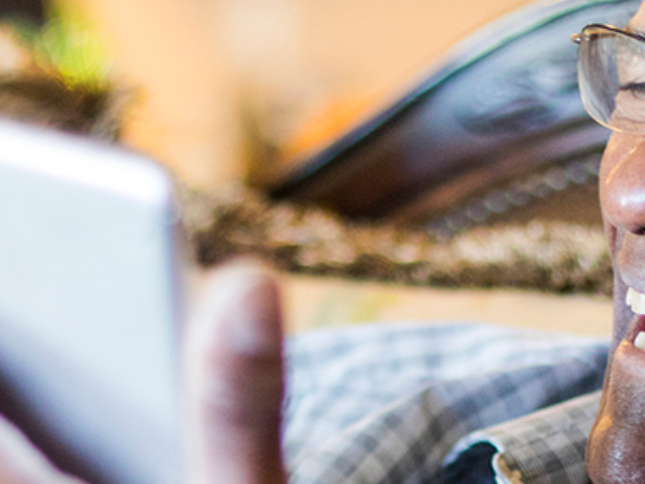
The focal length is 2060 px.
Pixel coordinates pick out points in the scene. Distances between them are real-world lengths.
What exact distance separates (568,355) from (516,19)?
47 cm

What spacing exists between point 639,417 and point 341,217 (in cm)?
80

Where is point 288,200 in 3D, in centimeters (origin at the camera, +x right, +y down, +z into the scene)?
(-3, -4, 188)

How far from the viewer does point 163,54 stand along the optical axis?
16.6 feet

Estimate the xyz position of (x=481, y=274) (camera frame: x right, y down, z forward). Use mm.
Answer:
(108, 22, 1414)

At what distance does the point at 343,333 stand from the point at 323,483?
0.19m

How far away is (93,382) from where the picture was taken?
59 cm

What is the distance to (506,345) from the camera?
130 cm

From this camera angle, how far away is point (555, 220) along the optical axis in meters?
1.63

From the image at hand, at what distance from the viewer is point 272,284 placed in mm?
569

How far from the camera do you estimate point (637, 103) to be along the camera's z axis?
112 centimetres

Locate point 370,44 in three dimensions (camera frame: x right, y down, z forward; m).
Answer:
(0.11, -0.45, 4.74)

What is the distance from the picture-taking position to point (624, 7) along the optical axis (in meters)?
1.51

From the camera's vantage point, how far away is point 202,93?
198 inches

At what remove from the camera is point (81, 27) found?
2213 millimetres

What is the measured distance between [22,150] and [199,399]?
0.08 metres
